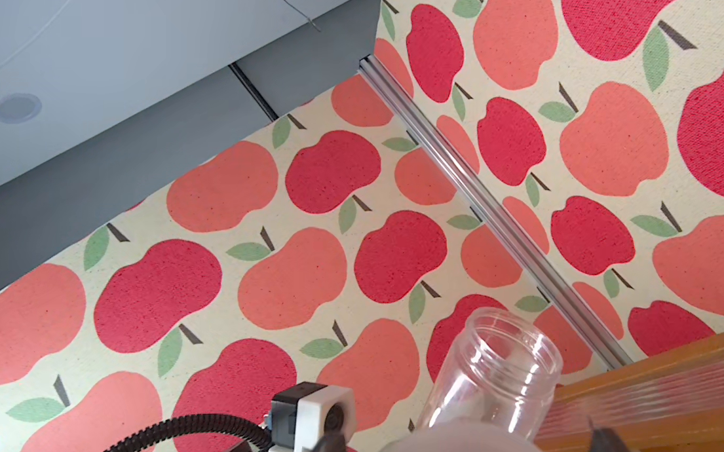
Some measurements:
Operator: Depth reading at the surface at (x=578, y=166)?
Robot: 60.8 cm
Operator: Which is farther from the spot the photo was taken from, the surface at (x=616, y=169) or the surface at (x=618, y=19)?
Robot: the surface at (x=616, y=169)
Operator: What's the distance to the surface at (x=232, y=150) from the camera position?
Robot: 91.1 cm
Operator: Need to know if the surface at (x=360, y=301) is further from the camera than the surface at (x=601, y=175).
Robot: yes
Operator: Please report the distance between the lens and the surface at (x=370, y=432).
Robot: 77.1 cm
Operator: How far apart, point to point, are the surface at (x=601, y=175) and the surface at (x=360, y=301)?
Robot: 47.0 cm
